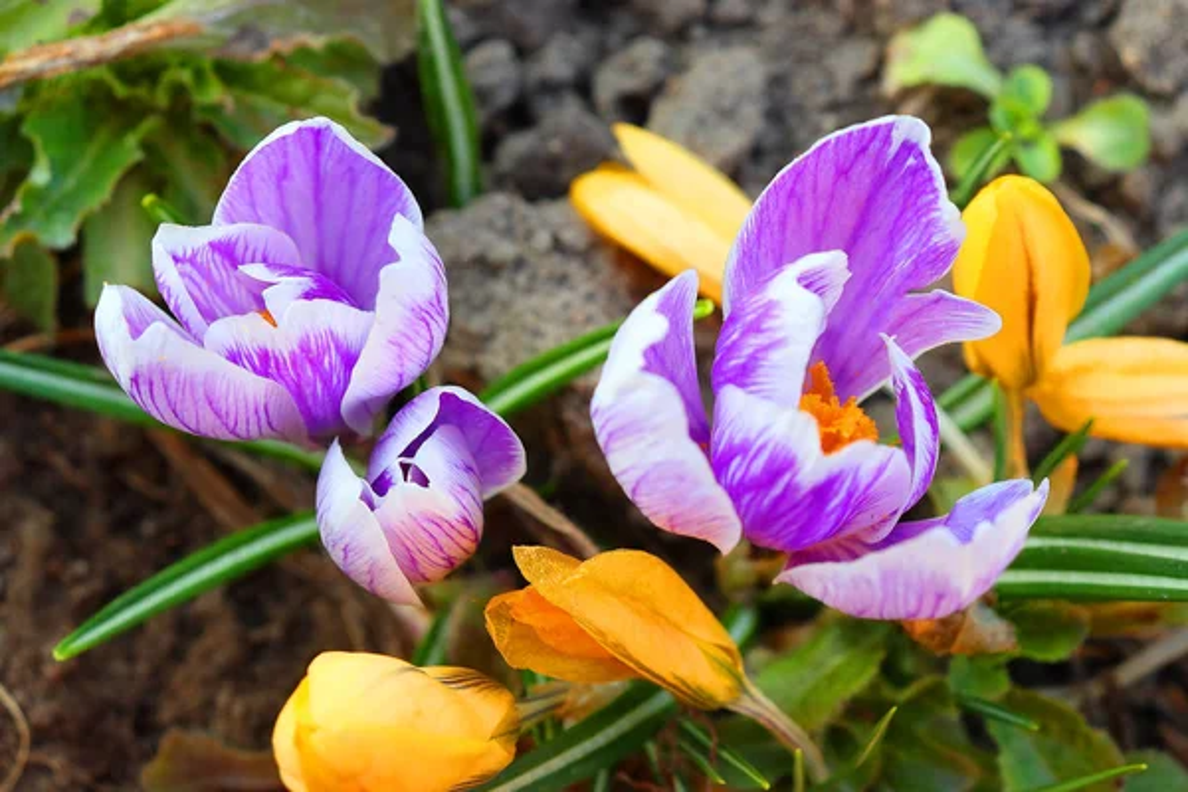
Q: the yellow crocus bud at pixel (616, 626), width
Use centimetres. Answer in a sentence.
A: A gripper closing on the yellow crocus bud at pixel (616, 626) needs an opening of about 1.6 centimetres.
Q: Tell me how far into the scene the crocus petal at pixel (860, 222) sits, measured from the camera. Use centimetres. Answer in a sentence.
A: Measured from the camera, the crocus petal at pixel (860, 222) is 23.2 centimetres away.
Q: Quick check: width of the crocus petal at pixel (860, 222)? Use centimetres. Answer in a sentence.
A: A grasp on the crocus petal at pixel (860, 222) requires a jaw opening of about 2.3 centimetres.
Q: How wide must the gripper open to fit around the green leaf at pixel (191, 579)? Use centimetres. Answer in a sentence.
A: The green leaf at pixel (191, 579) has a width of 0.5 centimetres.
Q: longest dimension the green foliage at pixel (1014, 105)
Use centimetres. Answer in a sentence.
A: The estimate for the length of the green foliage at pixel (1014, 105) is 4.6 centimetres.
